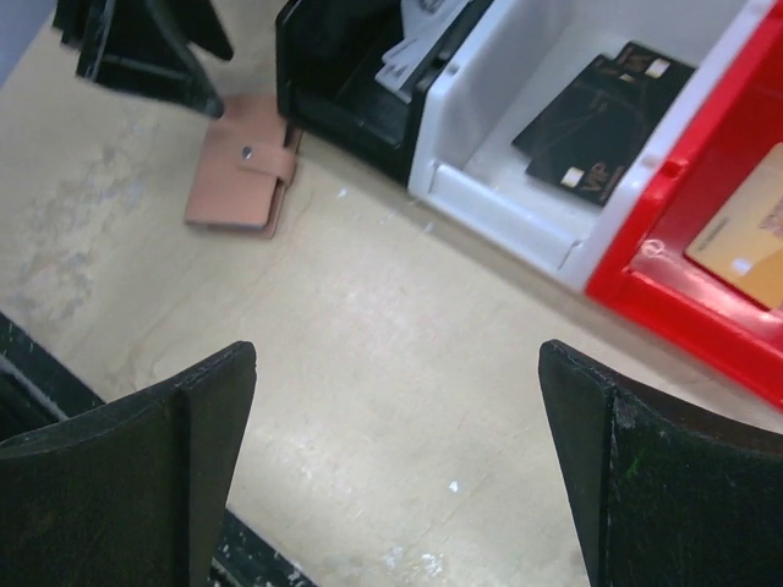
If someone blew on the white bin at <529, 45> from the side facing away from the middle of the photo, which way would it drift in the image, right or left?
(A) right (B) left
(B)
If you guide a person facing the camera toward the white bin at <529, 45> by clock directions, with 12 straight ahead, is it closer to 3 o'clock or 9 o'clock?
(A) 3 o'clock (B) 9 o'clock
(B)
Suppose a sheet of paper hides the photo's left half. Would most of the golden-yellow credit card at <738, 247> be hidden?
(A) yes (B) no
(B)
